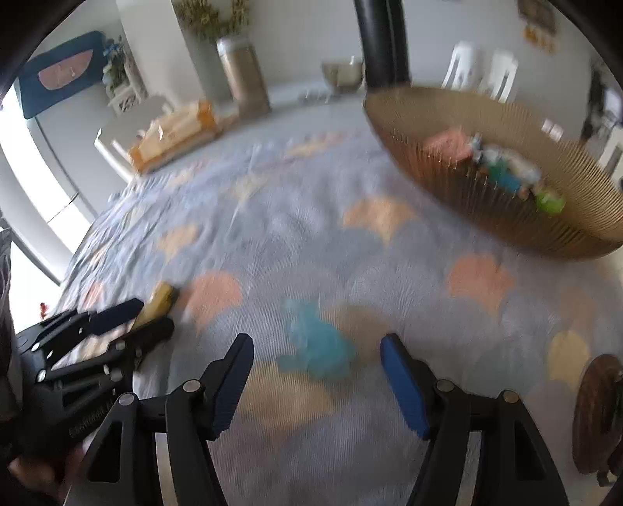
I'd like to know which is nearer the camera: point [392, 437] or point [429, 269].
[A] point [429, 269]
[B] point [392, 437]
B
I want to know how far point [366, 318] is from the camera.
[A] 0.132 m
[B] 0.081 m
A
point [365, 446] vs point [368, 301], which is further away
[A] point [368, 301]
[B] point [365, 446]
A
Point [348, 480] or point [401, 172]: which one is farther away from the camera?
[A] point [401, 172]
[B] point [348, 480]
A
